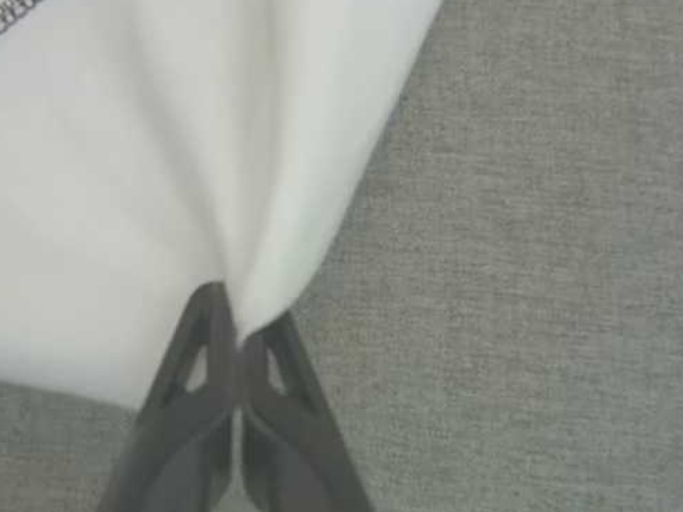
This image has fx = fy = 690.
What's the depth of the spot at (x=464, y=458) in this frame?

The depth is 6.3 inches.

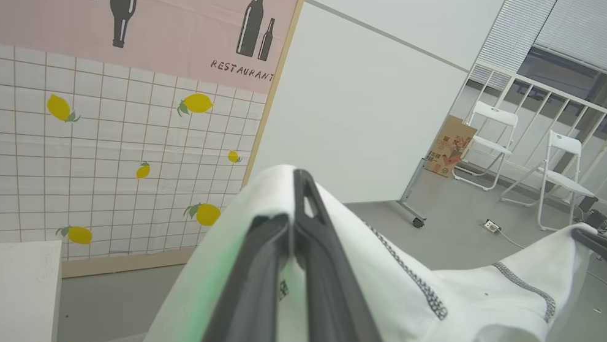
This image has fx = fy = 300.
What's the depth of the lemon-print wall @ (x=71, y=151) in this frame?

The depth is 24.7 inches.

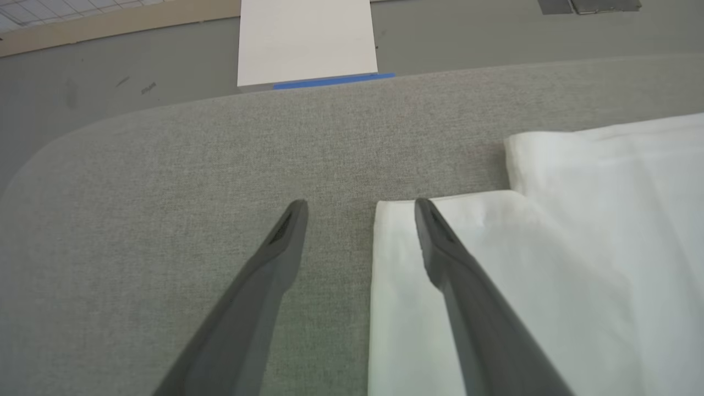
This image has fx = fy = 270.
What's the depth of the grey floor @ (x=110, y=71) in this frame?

The depth is 24.4 inches.

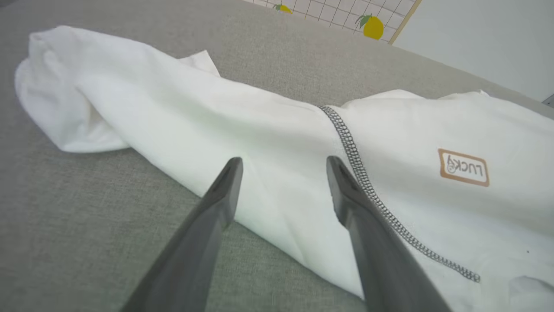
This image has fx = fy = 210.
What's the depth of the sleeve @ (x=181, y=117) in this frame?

The depth is 5.7 inches.

